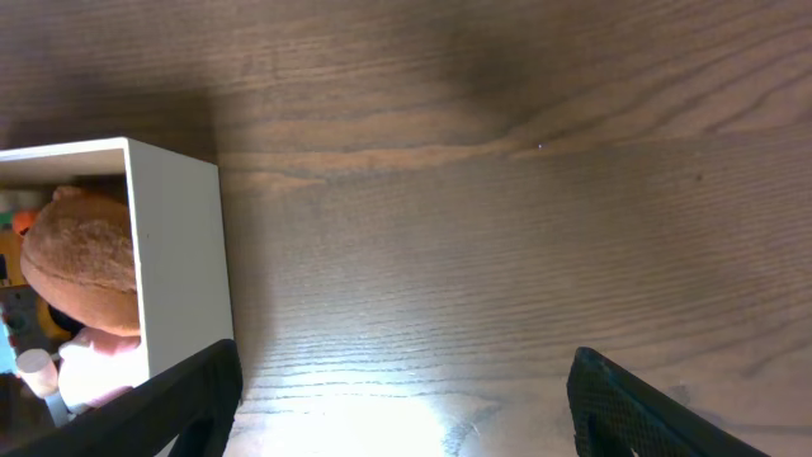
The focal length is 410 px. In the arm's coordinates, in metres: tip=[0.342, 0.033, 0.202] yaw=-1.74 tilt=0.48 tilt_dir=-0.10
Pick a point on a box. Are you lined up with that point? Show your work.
Box: at (173, 182)
Spot straight below the gripper: (414, 290)
Gap right in the picture ~ -0.147 m
Gap up in the picture ~ 0.070 m
Picture right, in the arm's axes = (cos(yaw), sin(yaw)) = (cos(-1.74), sin(-1.74)) = (-0.168, -0.986)
Picture up, in the arm's axes = (-sin(yaw), cos(yaw)) = (0.986, -0.168)
Move = gap right * picture right + gap up * picture up = -0.147 * (-0.168, -0.986) + 0.070 * (0.986, -0.168) = (0.094, 0.133) m
Target = tip + move = (0.342, 0.033) + (0.094, 0.133) = (0.436, 0.166) m
Distance to move = sqrt(0.094**2 + 0.133**2) = 0.163 m
Lined up (within 0.02 m)? 0.163 >= 0.02, so no
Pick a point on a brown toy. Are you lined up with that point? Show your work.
Brown toy: at (78, 264)
Spot straight below the gripper: (414, 290)
Gap right in the picture ~ -0.183 m
Gap up in the picture ~ 0.020 m
Picture right, in the arm's axes = (cos(yaw), sin(yaw)) = (cos(-1.74), sin(-1.74)) = (-0.168, -0.986)
Picture up, in the arm's axes = (-sin(yaw), cos(yaw)) = (0.986, -0.168)
Move = gap right * picture right + gap up * picture up = -0.183 * (-0.168, -0.986) + 0.020 * (0.986, -0.168) = (0.050, 0.177) m
Target = tip + move = (0.342, 0.033) + (0.050, 0.177) = (0.392, 0.210) m
Distance to move = sqrt(0.050**2 + 0.177**2) = 0.184 m
Lined up (within 0.02 m)? 0.184 >= 0.02, so no
